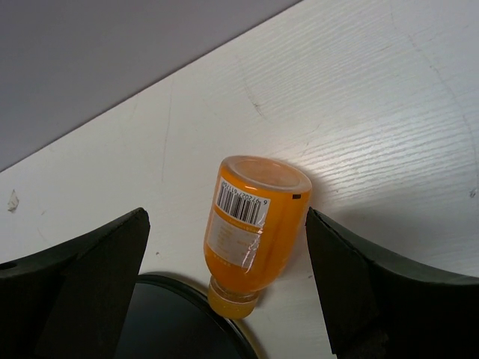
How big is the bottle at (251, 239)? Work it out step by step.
Physical span ≈ 12.2 cm
Opposite edges: (235, 318), (269, 159)
Span in pixels = √((269 - 235)² + (318 - 159)²) = 163 px
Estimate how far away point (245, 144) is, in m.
0.254
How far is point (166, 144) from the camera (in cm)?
29.0
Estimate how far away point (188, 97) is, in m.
0.279
